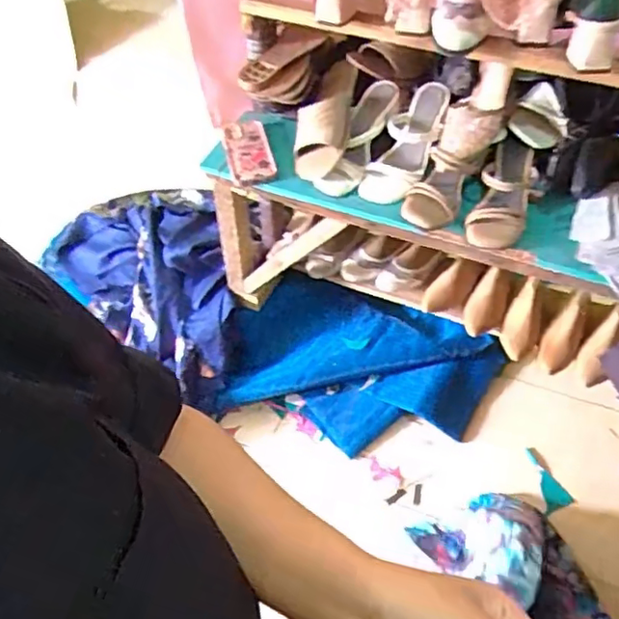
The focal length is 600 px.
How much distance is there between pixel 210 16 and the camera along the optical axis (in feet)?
3.509

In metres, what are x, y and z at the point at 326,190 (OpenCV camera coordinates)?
(0.030, -0.211, 1.058)

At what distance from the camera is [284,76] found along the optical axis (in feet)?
3.461

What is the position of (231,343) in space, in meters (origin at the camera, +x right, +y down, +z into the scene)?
(-0.198, 0.088, 1.527)

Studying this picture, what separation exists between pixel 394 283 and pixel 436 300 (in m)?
0.100

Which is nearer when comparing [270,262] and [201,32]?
[201,32]

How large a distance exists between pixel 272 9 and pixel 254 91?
0.146 metres

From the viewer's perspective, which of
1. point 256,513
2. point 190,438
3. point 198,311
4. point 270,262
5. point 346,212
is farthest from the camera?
point 198,311

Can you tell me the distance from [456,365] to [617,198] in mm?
642

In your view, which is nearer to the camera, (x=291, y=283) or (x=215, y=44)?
(x=215, y=44)

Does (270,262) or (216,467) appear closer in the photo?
(216,467)

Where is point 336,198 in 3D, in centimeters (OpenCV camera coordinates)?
(4.6, -19.3, 103.5)

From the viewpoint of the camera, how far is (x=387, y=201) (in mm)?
1031

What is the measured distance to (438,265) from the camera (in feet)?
4.378

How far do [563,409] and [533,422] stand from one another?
84mm

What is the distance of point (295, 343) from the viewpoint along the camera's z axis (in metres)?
1.498

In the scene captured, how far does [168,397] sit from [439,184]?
71.5 cm

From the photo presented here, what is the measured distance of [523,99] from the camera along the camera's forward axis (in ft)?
3.216

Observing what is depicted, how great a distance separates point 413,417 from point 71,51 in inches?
86.71

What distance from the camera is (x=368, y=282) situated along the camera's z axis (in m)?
1.392

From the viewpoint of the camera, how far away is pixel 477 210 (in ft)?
3.123

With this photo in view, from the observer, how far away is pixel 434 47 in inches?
34.36

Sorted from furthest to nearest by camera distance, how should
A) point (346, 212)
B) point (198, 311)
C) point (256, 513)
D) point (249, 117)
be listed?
1. point (198, 311)
2. point (249, 117)
3. point (346, 212)
4. point (256, 513)
